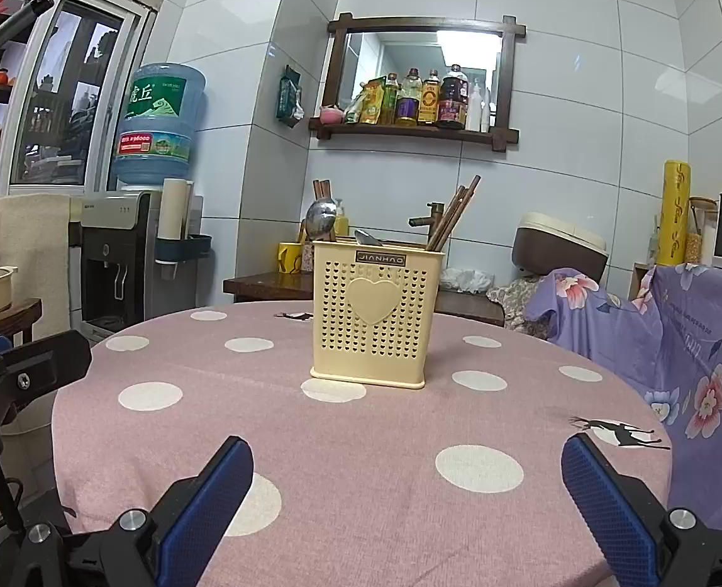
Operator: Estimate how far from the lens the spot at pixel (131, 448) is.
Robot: 0.25 m, roughly.
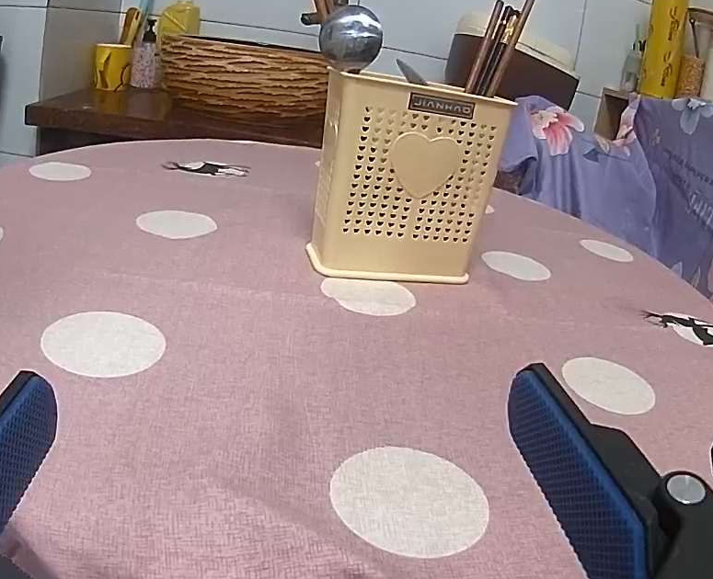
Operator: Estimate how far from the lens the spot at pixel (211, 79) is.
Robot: 0.90 m, roughly.
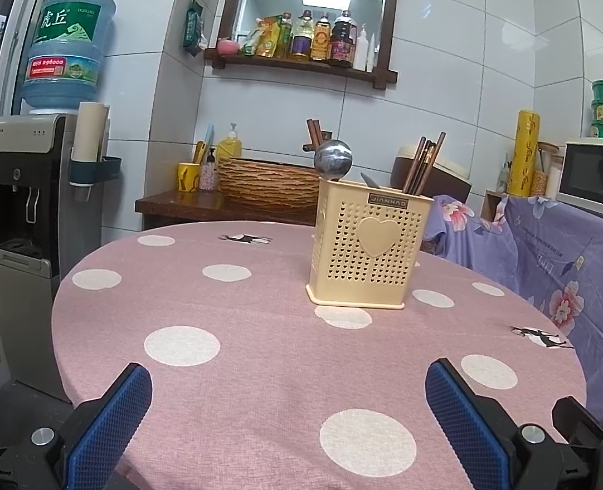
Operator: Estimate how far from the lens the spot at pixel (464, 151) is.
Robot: 1.33 m, roughly.
